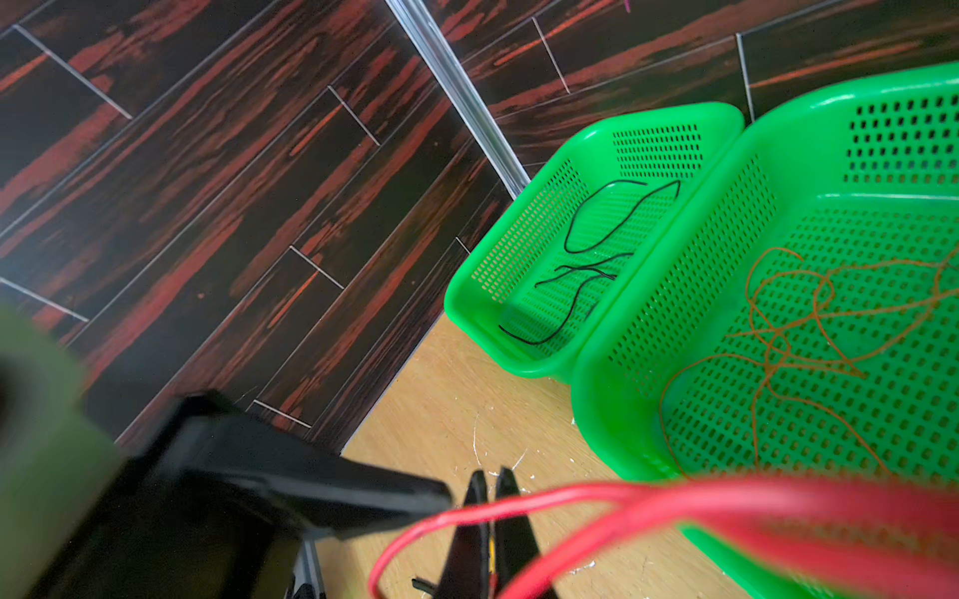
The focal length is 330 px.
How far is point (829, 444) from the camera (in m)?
0.237
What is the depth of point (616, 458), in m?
0.230
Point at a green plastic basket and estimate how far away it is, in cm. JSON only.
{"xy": [657, 148], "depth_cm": 46.7}
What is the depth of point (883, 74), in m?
0.301
